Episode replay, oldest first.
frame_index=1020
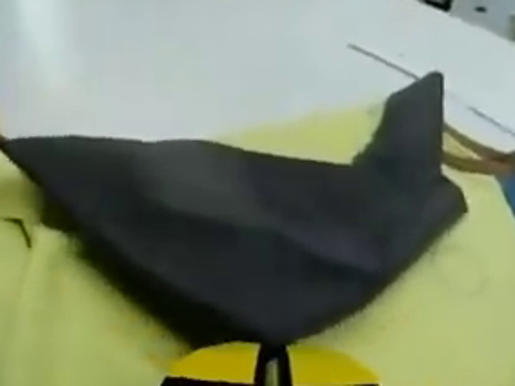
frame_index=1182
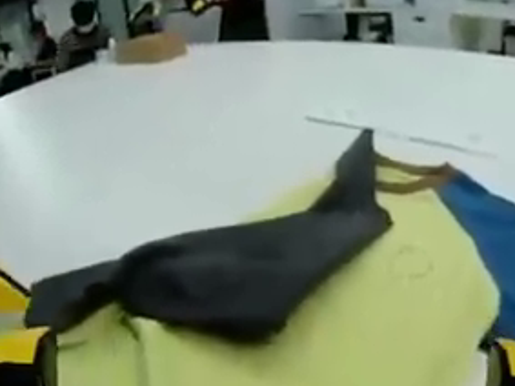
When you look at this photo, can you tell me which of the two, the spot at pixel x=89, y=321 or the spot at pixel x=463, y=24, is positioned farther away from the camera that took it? The spot at pixel x=463, y=24.
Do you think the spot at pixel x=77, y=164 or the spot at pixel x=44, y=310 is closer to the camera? The spot at pixel x=44, y=310.
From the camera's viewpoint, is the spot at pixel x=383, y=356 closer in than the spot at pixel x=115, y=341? Yes.
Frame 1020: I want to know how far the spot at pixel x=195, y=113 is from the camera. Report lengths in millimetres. Roughly 257mm.
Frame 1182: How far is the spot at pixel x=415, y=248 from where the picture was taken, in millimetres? Roughly 270mm.
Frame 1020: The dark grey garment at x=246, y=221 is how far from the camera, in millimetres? Roughly 154mm.
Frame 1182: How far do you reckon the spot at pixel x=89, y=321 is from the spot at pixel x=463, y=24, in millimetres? Roughly 2655mm.
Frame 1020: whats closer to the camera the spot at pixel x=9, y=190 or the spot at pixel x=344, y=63 The spot at pixel x=9, y=190.
